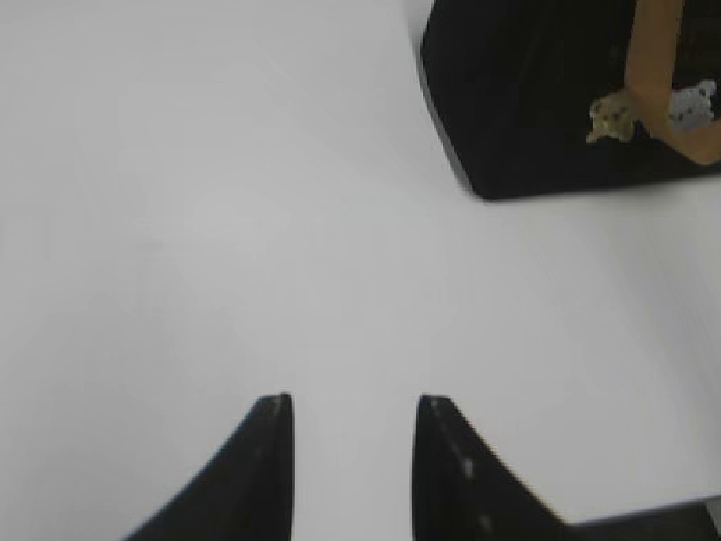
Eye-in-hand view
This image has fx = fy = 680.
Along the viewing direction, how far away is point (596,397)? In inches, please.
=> 15.0 in
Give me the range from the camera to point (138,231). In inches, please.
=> 15.8 in
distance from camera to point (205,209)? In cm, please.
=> 41.5 cm
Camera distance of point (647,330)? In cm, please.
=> 40.8 cm
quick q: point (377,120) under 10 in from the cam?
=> Nope
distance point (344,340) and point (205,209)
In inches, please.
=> 4.7 in
